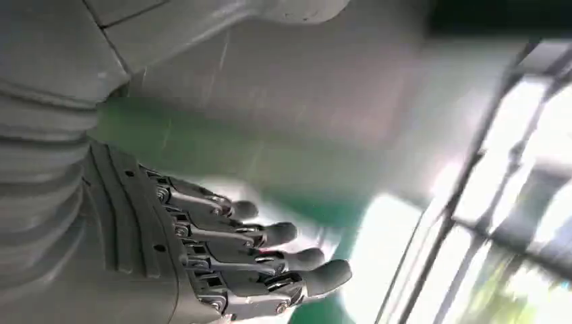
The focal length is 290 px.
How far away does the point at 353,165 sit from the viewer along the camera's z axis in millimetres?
365

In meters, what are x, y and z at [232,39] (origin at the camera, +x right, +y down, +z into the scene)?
(-0.040, -0.092, 0.213)

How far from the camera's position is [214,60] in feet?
0.693

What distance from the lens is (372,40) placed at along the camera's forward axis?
29.5 centimetres

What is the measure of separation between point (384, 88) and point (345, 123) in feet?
0.217

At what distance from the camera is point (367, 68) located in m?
0.306

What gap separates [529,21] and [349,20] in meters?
0.150

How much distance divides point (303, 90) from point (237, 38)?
0.077 meters

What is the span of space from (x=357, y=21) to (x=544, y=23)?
0.497ft

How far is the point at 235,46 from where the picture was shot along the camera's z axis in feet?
0.709

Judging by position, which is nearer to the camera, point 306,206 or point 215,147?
point 215,147

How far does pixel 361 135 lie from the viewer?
34.0cm

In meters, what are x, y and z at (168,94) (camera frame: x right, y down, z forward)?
(-0.083, -0.049, 0.205)

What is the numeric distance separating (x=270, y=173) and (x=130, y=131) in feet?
0.444

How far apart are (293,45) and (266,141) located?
0.089 meters

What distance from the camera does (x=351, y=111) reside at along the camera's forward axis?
0.314m

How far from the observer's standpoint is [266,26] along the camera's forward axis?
0.225 m

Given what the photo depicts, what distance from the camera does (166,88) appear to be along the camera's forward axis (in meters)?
0.201

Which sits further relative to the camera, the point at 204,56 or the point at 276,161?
the point at 276,161

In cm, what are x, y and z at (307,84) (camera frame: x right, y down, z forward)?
(1.9, -7.3, 26.6)
